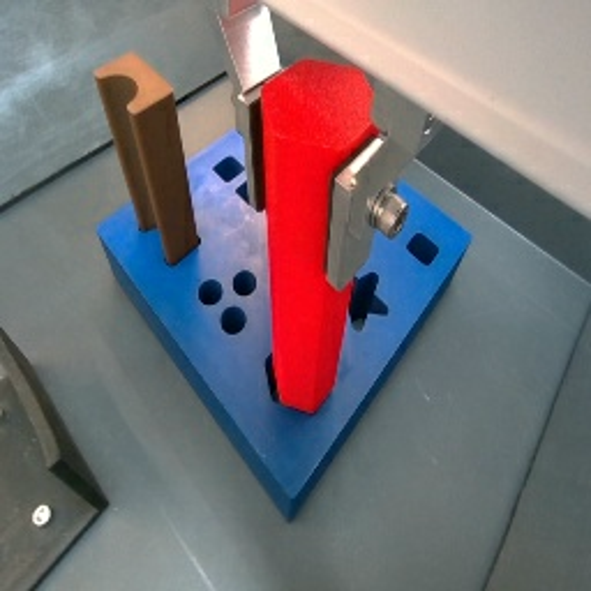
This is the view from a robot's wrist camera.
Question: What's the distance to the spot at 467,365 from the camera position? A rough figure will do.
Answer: Seen from the camera, the spot at 467,365 lies at a depth of 310 mm.

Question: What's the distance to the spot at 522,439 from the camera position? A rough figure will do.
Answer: Seen from the camera, the spot at 522,439 lies at a depth of 282 mm.

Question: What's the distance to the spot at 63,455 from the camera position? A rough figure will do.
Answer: Seen from the camera, the spot at 63,455 lies at a depth of 200 mm.

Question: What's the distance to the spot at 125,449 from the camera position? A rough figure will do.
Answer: Seen from the camera, the spot at 125,449 lies at a depth of 266 mm.

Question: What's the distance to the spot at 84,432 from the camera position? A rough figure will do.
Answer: Seen from the camera, the spot at 84,432 lies at a depth of 270 mm.

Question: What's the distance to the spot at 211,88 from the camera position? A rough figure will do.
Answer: Seen from the camera, the spot at 211,88 lies at a depth of 485 mm.

